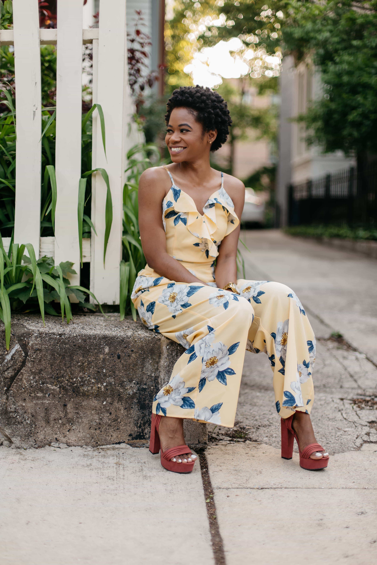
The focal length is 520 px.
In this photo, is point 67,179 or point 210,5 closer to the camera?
point 67,179

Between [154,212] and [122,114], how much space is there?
0.57 metres

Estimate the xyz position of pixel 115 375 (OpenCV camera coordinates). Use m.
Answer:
(-0.32, 0.40, 2.26)

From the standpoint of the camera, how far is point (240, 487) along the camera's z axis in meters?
1.95

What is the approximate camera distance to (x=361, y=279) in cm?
680

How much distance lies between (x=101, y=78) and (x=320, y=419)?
1998mm

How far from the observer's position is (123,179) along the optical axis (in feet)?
8.80

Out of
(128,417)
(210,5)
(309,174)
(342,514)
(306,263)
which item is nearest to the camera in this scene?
(342,514)

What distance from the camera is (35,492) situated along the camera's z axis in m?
1.87

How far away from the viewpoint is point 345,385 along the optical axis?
3.15 metres

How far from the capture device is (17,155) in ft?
8.17

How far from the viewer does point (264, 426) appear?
101 inches

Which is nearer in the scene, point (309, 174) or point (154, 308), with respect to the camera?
point (154, 308)

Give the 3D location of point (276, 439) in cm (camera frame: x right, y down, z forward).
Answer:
(41, 73, 240)

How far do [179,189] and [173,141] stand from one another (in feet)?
0.71

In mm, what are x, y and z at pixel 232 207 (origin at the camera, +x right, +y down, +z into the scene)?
(210, -364, 2512)

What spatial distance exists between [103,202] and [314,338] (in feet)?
3.94

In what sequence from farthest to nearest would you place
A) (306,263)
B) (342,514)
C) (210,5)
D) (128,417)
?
1. (306,263)
2. (210,5)
3. (128,417)
4. (342,514)

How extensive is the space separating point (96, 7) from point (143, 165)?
245 inches

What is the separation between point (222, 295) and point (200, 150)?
2.40 ft

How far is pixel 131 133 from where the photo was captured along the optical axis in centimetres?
442

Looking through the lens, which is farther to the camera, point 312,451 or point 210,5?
point 210,5

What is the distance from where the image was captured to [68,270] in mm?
2510
